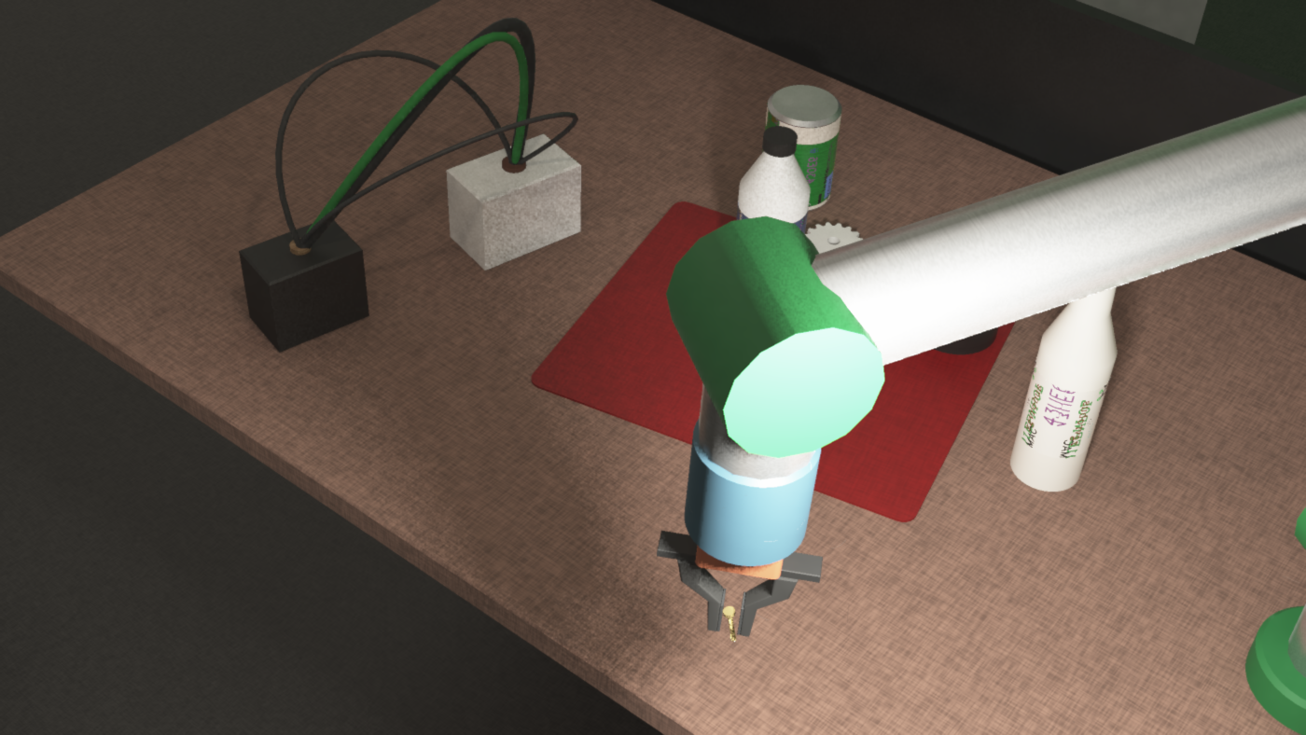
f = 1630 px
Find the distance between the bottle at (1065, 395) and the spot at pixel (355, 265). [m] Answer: 0.63 m.
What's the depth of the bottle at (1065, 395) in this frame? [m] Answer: 1.31 m.
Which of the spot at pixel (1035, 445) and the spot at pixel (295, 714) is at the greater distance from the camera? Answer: The spot at pixel (295, 714).
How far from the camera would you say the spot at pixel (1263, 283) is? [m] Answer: 1.61 m.
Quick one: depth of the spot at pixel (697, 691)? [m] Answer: 1.21 m.
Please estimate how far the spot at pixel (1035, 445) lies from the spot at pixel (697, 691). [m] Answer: 0.37 m.
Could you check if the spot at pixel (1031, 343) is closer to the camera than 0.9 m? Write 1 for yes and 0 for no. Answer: 0
